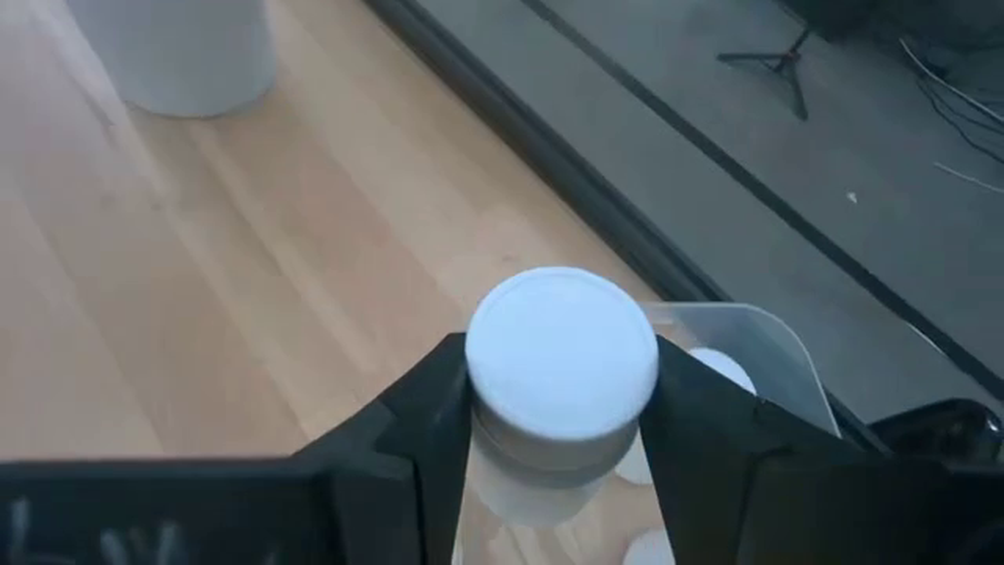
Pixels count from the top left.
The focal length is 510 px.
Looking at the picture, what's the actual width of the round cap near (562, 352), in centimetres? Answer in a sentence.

The width across the round cap near (562, 352) works out to 3.4cm.

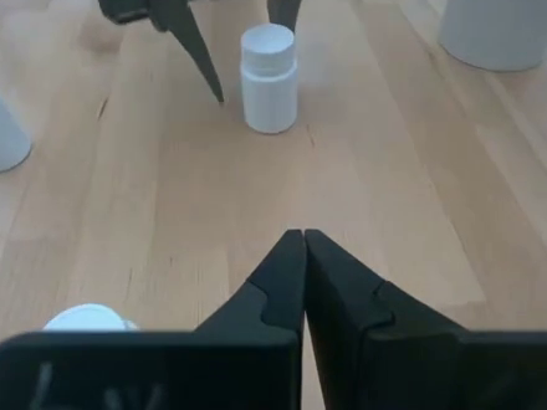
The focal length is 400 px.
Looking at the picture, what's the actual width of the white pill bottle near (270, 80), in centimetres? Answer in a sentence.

The width across the white pill bottle near (270, 80) works out to 3.7cm.

